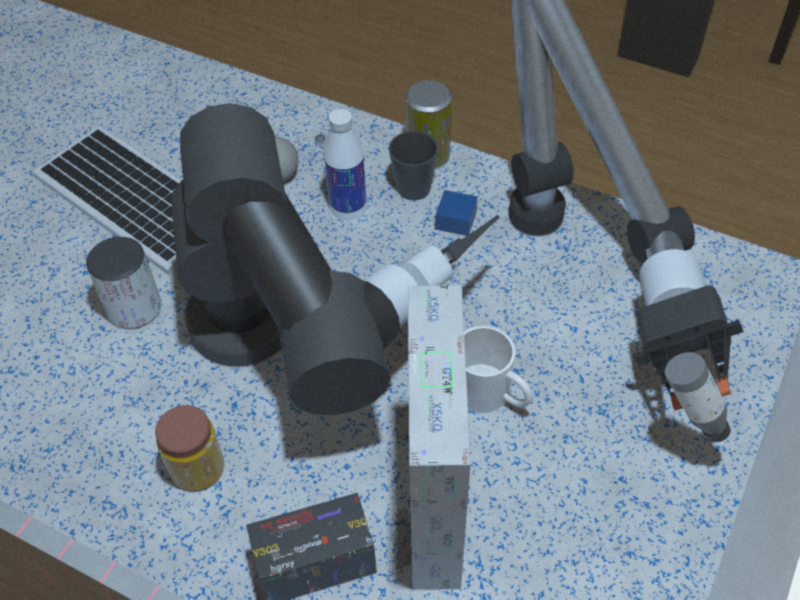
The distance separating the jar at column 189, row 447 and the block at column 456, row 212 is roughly 1.7 feet.
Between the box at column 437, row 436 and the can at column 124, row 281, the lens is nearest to the box.
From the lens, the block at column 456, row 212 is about 4.6 feet away.
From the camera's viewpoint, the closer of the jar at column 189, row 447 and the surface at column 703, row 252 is the jar at column 189, row 447.
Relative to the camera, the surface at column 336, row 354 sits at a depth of 3.4 feet.
